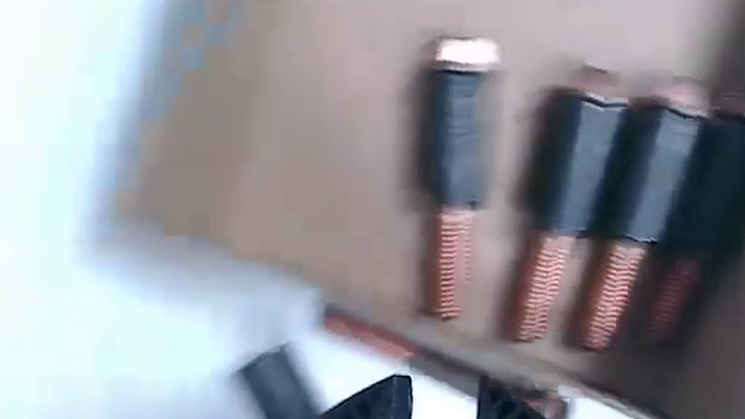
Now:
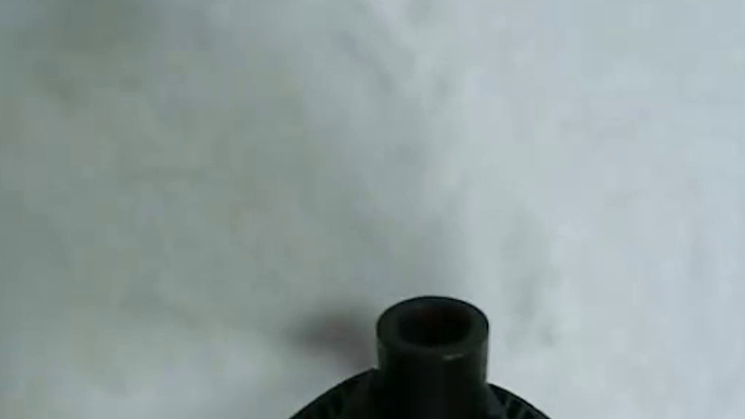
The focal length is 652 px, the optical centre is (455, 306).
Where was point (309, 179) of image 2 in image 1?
out of view
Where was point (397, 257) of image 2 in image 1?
out of view
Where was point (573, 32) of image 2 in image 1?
out of view
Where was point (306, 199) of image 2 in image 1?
out of view
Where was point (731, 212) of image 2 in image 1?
out of view
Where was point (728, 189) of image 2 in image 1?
out of view
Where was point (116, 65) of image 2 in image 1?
out of view
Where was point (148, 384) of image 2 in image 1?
out of view
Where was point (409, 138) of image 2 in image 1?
out of view
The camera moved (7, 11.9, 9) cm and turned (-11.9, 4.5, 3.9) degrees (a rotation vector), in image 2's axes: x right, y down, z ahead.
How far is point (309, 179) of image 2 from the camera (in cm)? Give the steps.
Match in image 1: out of view, so can't triangulate
Depth by eye ≈ 12.8 cm
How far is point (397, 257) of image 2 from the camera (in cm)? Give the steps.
Match in image 1: out of view, so can't triangulate
Depth by eye ≈ 13.3 cm
